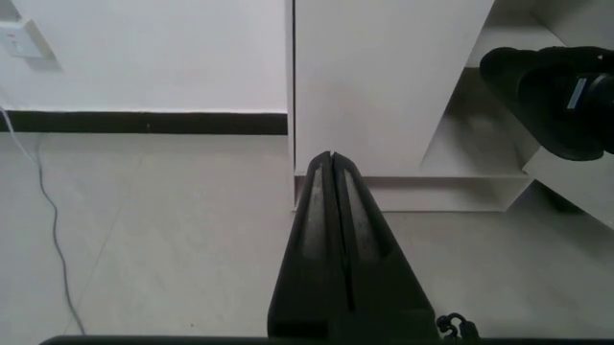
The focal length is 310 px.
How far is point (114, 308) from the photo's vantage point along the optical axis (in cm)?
63.1

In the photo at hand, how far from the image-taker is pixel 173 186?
81.2cm

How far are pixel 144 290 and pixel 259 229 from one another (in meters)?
0.27

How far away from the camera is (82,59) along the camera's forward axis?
752 millimetres

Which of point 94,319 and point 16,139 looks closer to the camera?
point 94,319

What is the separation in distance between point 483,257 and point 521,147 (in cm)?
27.6

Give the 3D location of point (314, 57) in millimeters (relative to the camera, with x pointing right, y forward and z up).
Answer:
(14, 464, 178)

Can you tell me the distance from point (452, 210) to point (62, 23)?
1.03m

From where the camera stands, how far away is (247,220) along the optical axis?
764 mm

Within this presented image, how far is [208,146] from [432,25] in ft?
2.16

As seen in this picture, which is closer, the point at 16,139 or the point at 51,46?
the point at 51,46

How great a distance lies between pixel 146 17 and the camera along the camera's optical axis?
68.6cm

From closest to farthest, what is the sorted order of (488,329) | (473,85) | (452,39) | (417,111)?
(452,39)
(417,111)
(488,329)
(473,85)

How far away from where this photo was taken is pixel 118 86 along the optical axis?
80.6cm

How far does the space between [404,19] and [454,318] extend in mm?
603

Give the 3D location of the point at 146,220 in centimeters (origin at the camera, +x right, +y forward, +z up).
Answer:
(-38.4, 75.2, -10.6)

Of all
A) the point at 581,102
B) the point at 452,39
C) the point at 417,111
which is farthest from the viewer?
the point at 417,111

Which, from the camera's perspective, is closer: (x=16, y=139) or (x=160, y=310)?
(x=160, y=310)

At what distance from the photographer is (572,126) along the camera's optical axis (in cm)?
38.5

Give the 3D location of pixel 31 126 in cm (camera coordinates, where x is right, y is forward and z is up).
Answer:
(-77.6, 87.5, 14.5)

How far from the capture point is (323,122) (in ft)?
1.83

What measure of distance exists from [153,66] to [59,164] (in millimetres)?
385

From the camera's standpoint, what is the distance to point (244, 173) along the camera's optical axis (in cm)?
84.2
